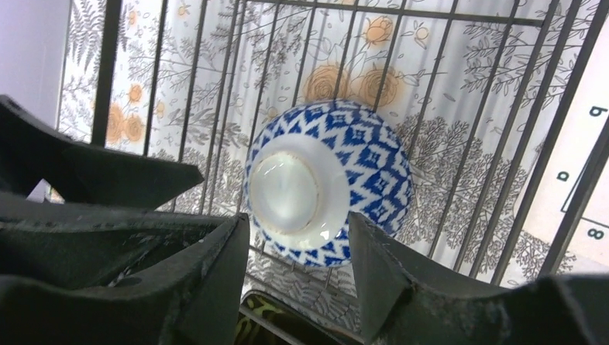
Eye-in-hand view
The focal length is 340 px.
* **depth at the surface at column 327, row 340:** 0.228 m
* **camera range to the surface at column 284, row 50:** 0.274 m
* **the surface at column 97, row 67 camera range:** 0.402 m
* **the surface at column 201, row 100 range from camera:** 0.322 m
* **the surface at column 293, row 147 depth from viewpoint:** 0.187 m
